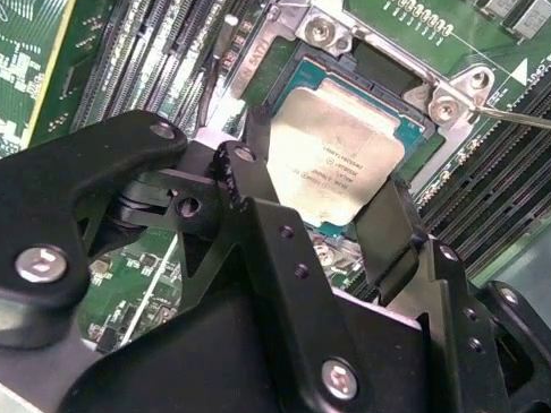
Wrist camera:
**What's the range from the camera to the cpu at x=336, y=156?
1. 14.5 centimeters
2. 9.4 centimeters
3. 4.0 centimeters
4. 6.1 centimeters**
1

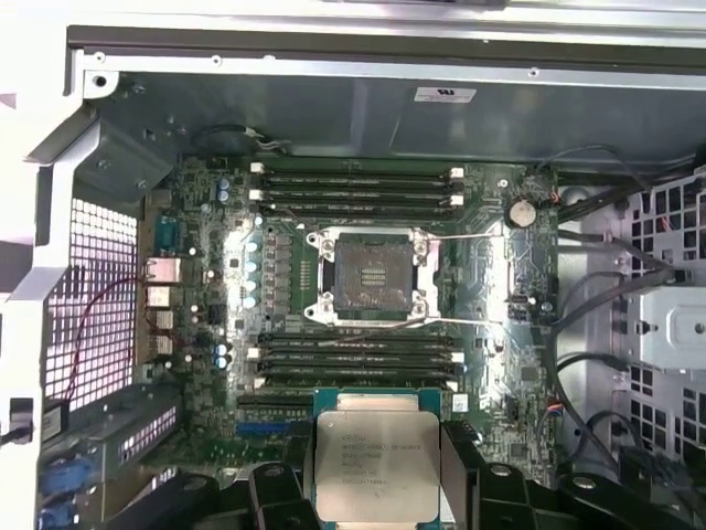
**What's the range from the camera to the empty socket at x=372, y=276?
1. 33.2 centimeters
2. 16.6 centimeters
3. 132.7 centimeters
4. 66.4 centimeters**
1

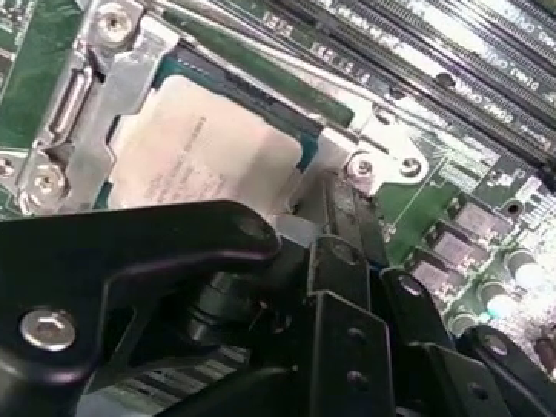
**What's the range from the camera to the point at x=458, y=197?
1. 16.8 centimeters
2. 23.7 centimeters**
1

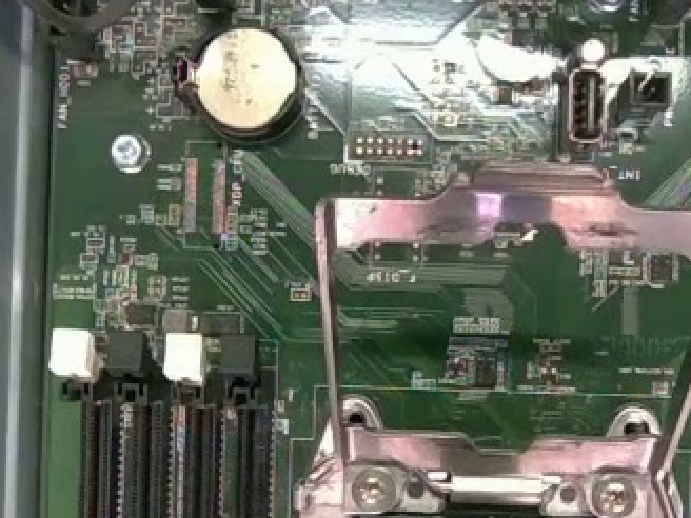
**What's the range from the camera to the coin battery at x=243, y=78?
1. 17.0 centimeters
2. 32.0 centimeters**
1

